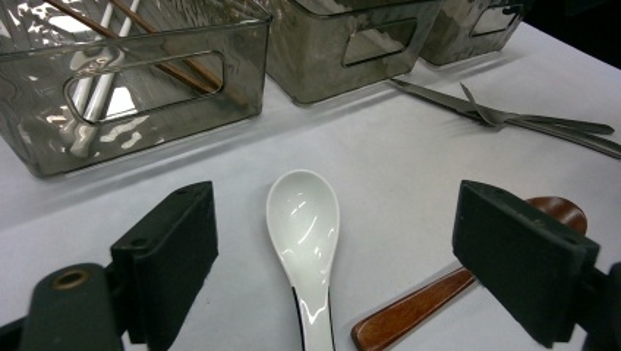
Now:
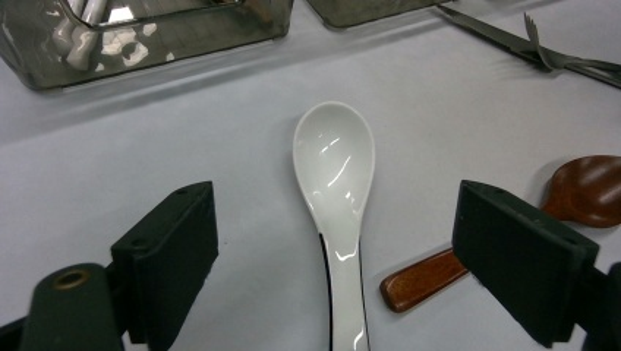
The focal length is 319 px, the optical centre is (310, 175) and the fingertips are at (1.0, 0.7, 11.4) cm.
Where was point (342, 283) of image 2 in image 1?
[314, 332]
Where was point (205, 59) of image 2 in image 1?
[190, 139]
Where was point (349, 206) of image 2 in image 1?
[318, 261]
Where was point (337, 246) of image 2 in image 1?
[308, 298]
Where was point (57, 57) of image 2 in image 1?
[62, 149]
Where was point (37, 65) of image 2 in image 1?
[43, 156]
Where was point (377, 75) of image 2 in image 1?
[341, 141]
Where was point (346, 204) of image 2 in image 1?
[315, 258]
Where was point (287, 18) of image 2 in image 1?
[260, 99]
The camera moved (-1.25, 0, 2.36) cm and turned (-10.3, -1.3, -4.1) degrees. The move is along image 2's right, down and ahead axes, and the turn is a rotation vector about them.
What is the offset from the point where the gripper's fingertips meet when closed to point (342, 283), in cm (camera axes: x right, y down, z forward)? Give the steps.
In image 1: (314, 332)
Lens distortion: small
Without the rotation = (314, 332) rotated by (10.3, 1.3, 4.1) degrees = (312, 266)
Disparity in x = 312 - 342 = -30 px
Pixels from centre = 312 - 310 = 2 px
Depth = (focal length * move right - pixels from centre * move ahead) / disparity = (319 * (-1.25) - 2 * 2.36) / (-30) = (-398.75 - 4.72) / (-30) = -403.47 / (-30) = 13.4 cm
Right of the camera = (x - centre x) * depth / focal length = (342 - 310) * 13.4 / 319 = 1.3 cm
Down from the camera = (y - centre y) * depth / focal length = (283 - 175) * 13.4 / 319 = 4.5 cm
From the fingertips = (right, down, depth) - fingertips = (1.3, 4.5, 13.4) - (1.0, 0.7, 11.4) = (0.3, 3.8, 2.0) cm
Is that point where the fingertips would close? no
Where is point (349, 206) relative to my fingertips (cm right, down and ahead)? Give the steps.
In image 1: (318, 261)
Lens distortion: small
Without the rotation = (318, 261) rotated by (10.3, 1.3, 4.1) degrees = (321, 202)
Disparity in x = 321 - 349 = -28 px
Pixels from centre = 321 - 310 = 11 px
Depth = (focal length * move right - pixels from centre * move ahead) / disparity = (319 * (-1.25) - 11 * 2.36) / (-28) = (-398.75 - 25.96) / (-28) = -424.71 / (-28) = 15.2 cm
Right of the camera = (x - centre x) * depth / focal length = (349 - 310) * 15.2 / 319 = 1.9 cm
Down from the camera = (y - centre y) * depth / focal length = (206 - 175) * 15.2 / 319 = 1.5 cm
From the fingertips = (right, down, depth) - fingertips = (1.9, 1.5, 15.2) - (1.0, 0.7, 11.4) = (0.9, 0.8, 3.8) cm
Is that point where the fingertips would close? no
